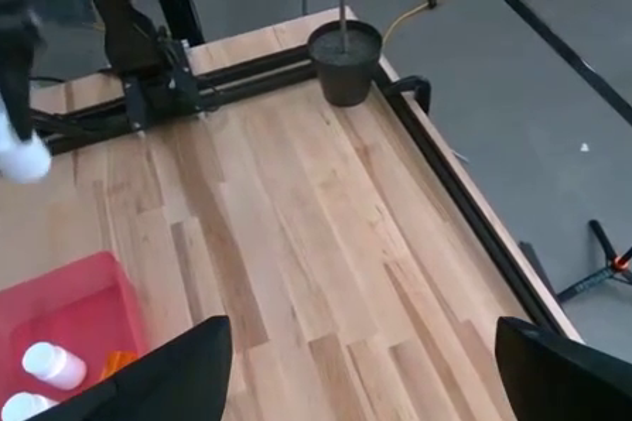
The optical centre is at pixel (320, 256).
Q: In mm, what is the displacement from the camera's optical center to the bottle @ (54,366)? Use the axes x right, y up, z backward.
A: (-315, -129, -523)
